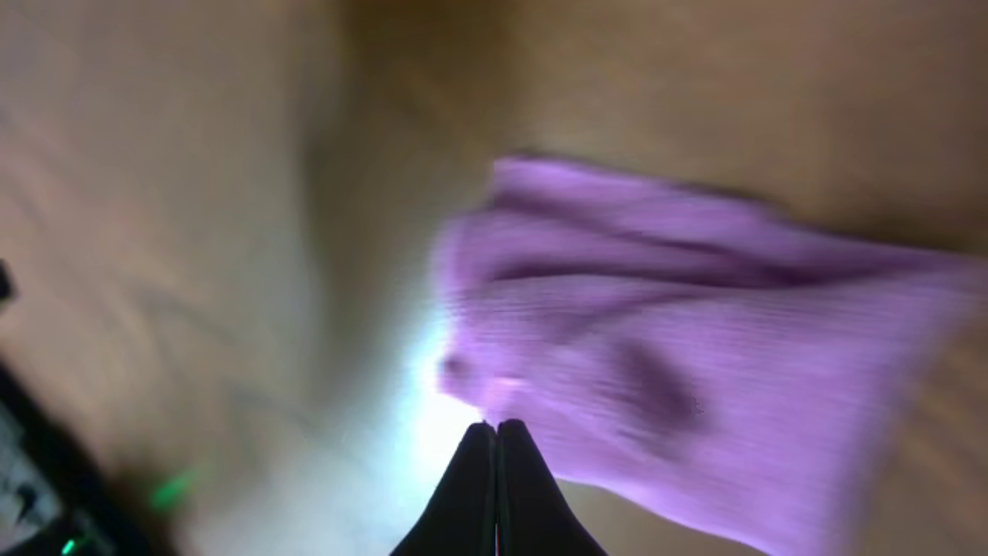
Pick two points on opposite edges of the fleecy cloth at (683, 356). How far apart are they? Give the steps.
Physical size: about 18.7 cm
Opposite edges: (442, 292), (893, 412)
Apparent size = sqrt((893 - 442)^2 + (412 - 292)^2) = 467 px
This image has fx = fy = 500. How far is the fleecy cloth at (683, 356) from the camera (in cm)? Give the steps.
Depth = focal length * physical size / apparent size = 500 * 18.7 / 467 = 20.0 cm
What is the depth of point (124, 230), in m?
0.333
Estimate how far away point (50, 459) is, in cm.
38.9
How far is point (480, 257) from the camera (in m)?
0.232
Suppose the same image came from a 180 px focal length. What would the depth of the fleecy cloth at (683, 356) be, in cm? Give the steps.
Depth = focal length * physical size / apparent size = 180 * 18.7 / 467 = 7.2 cm
